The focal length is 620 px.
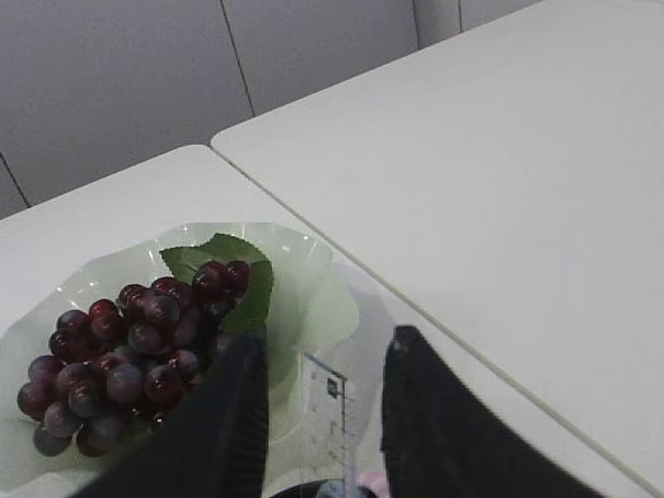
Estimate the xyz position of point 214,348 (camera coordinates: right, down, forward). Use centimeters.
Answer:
(-6.8, 5.7, 36.4)

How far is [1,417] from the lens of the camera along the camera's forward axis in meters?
0.342

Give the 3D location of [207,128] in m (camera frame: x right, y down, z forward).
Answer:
(-0.225, -0.219, 1.124)

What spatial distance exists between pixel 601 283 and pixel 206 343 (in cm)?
24.7

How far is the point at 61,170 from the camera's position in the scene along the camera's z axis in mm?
1013

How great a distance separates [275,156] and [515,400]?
398mm

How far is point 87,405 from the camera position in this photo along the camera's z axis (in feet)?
1.026

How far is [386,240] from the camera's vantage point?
48.8 centimetres

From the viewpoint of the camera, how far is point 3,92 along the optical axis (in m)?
0.922

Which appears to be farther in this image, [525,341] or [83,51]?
[83,51]

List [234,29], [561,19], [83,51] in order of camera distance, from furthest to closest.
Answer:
[234,29], [83,51], [561,19]

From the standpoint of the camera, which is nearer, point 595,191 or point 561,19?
point 595,191

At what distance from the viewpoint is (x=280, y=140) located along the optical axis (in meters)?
0.691

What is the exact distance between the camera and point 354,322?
13.54 inches

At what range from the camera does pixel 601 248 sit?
0.428 meters

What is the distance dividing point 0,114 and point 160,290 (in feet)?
2.398

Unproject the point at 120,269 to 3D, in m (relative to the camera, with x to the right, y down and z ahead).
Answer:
(-0.150, 0.015, 0.443)

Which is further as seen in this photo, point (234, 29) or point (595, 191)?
point (234, 29)

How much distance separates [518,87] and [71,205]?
0.499 metres

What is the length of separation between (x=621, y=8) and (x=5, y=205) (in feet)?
3.113

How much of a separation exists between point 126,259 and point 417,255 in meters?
0.211

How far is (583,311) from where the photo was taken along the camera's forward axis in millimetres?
382

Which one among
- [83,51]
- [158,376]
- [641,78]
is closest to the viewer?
[158,376]
